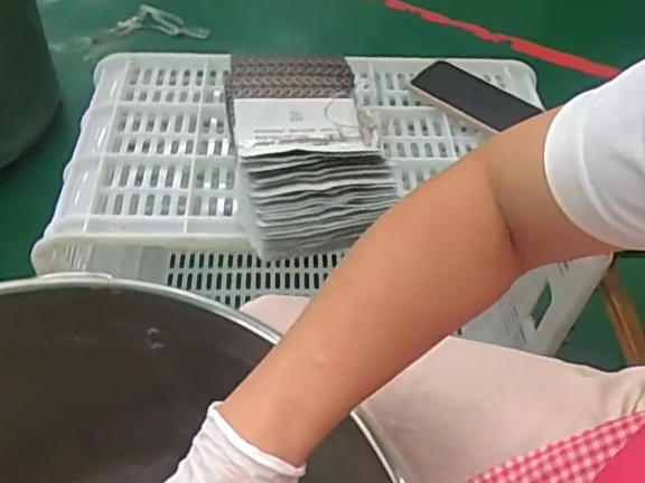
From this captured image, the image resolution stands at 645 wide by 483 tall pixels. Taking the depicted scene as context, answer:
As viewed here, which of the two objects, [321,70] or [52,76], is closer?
[321,70]

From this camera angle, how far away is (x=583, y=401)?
0.497 metres

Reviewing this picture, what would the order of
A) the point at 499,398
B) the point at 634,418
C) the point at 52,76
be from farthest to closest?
the point at 52,76 > the point at 499,398 > the point at 634,418

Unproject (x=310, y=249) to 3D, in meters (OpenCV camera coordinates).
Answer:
(-0.011, 0.008, 0.614)

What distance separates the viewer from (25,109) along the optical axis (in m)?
1.230

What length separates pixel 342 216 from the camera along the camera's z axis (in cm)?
59.8

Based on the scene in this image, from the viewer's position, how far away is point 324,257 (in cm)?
61.6

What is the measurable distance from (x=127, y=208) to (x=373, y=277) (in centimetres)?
43.8

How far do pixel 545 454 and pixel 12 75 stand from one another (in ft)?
3.717

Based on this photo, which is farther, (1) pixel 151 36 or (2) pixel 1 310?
(1) pixel 151 36

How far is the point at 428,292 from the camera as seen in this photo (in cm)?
33.3

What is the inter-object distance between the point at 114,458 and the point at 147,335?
0.298m

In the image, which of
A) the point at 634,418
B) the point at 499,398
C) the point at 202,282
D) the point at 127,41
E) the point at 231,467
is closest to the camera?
the point at 231,467

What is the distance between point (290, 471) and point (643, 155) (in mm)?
212

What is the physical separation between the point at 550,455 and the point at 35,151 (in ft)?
3.767

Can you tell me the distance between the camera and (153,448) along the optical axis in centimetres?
76.8

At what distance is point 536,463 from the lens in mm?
463

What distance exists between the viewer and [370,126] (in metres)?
0.765

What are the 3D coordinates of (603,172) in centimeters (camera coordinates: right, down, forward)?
(12.0, -3.0, 27.8)

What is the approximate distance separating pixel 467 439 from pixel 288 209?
0.251 meters

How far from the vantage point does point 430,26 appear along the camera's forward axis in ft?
5.570

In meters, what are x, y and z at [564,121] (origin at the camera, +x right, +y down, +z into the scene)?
(0.111, -0.055, 0.297)

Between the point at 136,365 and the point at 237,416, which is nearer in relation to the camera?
the point at 237,416
